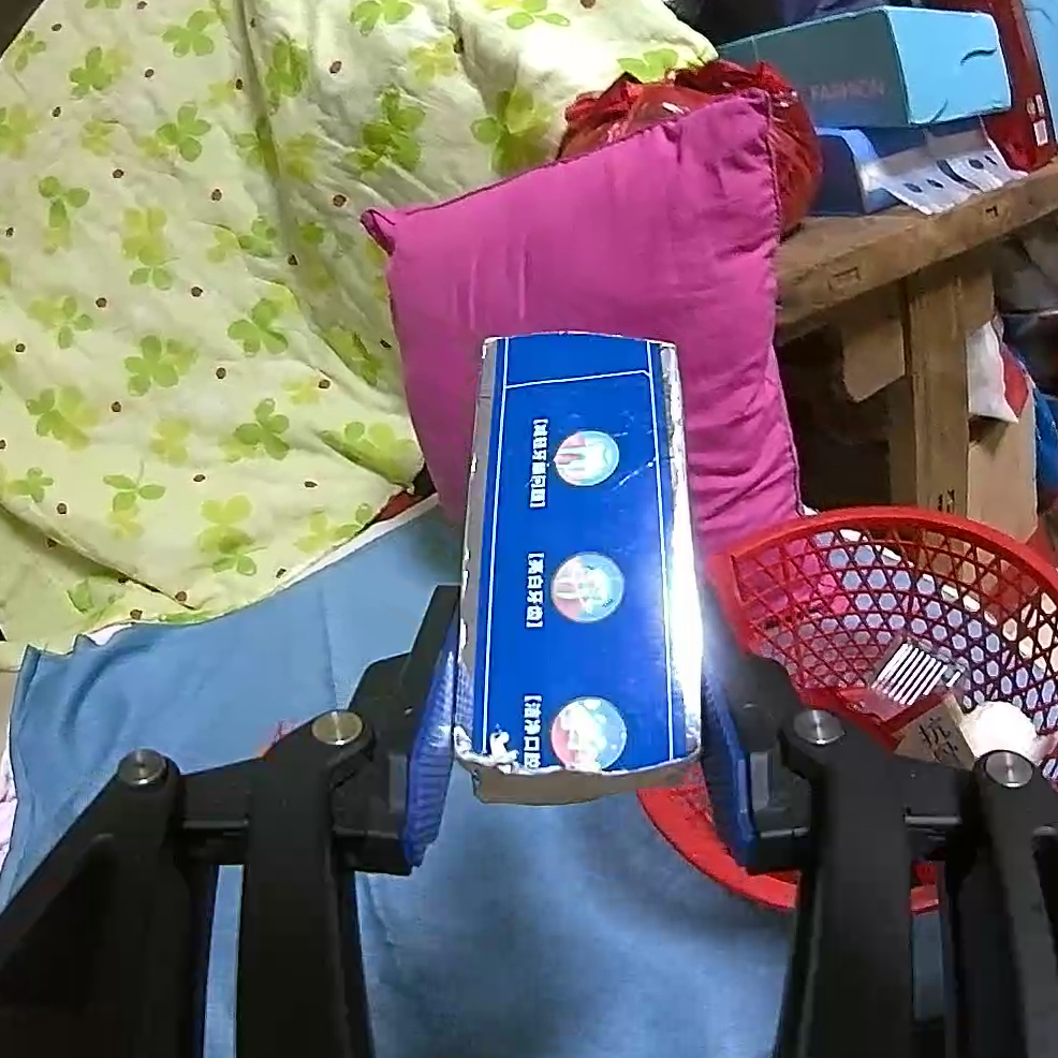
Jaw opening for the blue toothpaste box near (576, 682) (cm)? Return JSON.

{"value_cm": 3.8}

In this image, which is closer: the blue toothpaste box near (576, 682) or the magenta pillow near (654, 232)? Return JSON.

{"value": "blue toothpaste box"}

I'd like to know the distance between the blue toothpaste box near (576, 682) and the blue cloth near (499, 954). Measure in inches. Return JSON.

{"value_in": 13.2}

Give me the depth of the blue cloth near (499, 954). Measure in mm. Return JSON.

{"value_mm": 296}

